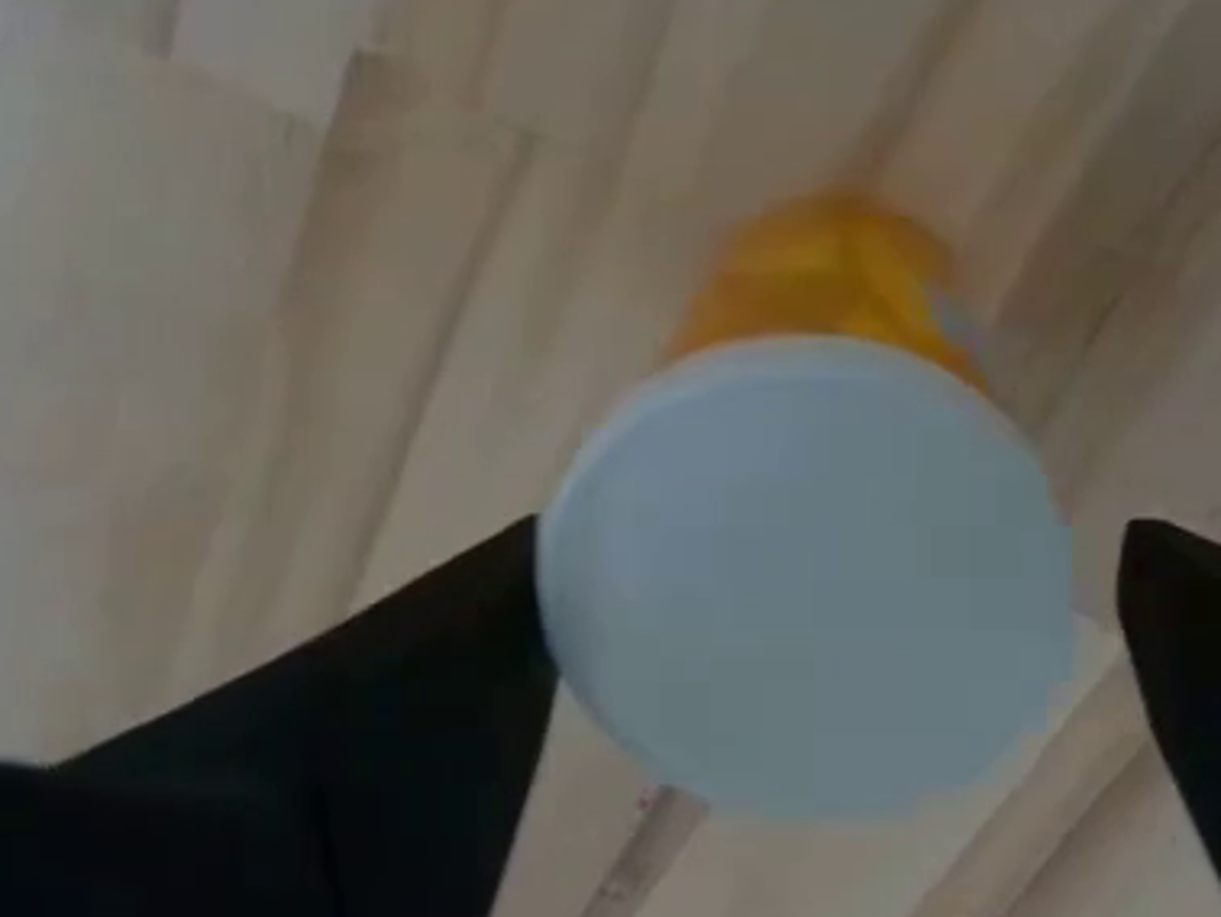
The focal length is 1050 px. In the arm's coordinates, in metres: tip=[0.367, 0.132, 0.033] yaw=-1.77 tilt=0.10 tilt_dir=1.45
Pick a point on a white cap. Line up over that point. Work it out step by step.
White cap: at (809, 534)
Spot straight below the gripper: (865, 576)
Gap right in the image ≈ -0.005 m
Gap up in the image ≈ 0.017 m
Image right, in the arm's axes = (cos(yaw), sin(yaw)) = (cos(-1.77), sin(-1.77)) = (-0.198, -0.980)
Image up, in the arm's axes = (-sin(yaw), cos(yaw)) = (0.980, -0.198)
Move = gap right · image right + gap up · image up = -0.005 · (-0.198, -0.980) + 0.017 · (0.980, -0.198) = (0.018, 0.002) m
Target = tip + move = (0.367, 0.132) + (0.018, 0.002) = (0.385, 0.134) m
Distance to move = √(0.018² + 0.002²) = 0.018 m
Lined up before the move (within 0.02 m)? 0.018 < 0.02, so yes
